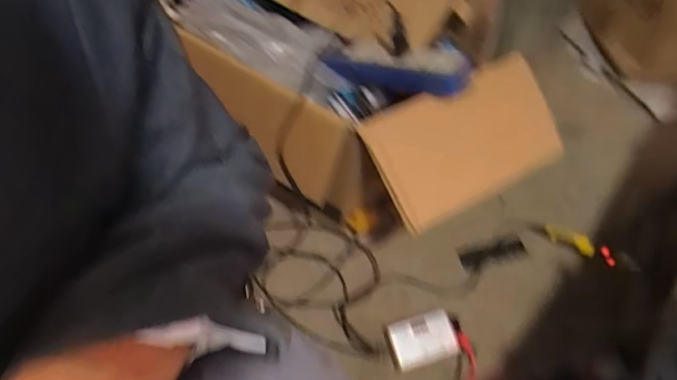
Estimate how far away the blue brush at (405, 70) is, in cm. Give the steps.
Edge pixels: (326, 66), (471, 66)
True span across the view ≈ 18.1 cm
Apparent span = 471 − 326 = 145 px
Focal length ≈ 480 px
Distance = focal length × true span ÷ apparent span = 480 × 18.1 ÷ 145 = 59.9 cm
